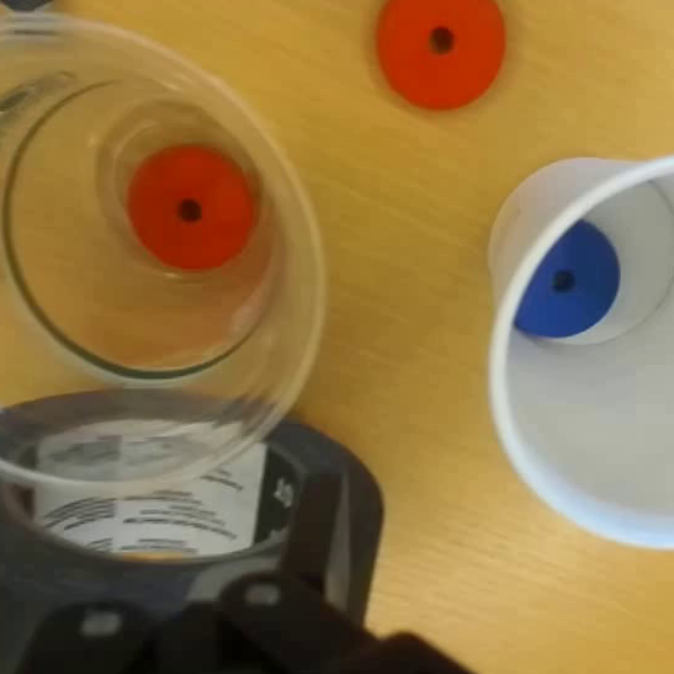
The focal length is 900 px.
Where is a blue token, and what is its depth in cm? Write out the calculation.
Pixel: (579, 260)
Edges: (546, 337), (604, 234)
Size in pixels = √((604 - 546)² + (337 - 234)²) = 118 px
Real size ≈ 3.7 cm
Depth = focal length × real size / size in pixels = 900 × 3.7 / 118 = 28.2 cm
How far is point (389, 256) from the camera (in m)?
0.287
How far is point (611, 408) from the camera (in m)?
0.257
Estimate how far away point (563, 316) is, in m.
0.290
